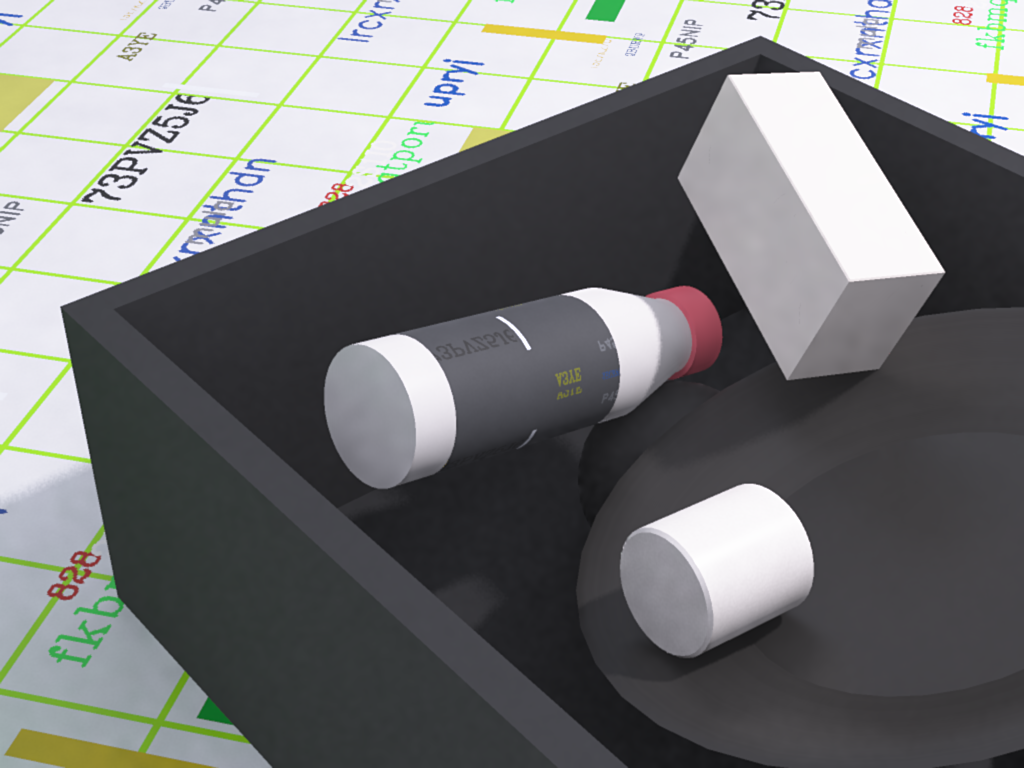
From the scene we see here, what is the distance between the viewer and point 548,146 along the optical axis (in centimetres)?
62.7

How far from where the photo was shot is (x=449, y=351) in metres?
0.52

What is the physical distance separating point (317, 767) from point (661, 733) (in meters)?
0.11

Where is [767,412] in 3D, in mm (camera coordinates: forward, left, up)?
(573, -83, -9)

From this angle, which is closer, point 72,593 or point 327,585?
point 327,585

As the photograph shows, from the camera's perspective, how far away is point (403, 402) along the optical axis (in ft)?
1.65

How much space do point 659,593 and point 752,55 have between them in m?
0.27

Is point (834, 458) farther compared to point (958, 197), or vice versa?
point (958, 197)

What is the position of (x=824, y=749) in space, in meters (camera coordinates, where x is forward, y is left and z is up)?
(0.437, -0.077, -0.090)

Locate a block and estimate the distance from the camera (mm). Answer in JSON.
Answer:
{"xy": [807, 225], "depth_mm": 539}

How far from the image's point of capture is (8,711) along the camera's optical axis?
0.57 meters

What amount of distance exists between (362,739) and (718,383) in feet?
0.90

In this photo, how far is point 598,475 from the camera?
22.95 inches

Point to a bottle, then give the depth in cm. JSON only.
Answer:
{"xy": [509, 378], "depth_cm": 52.5}

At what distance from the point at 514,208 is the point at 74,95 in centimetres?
38.3

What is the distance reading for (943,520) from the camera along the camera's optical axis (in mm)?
516

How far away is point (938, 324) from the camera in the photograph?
1.879 ft

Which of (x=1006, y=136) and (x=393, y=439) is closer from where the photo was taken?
(x=393, y=439)

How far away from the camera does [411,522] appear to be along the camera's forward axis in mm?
637
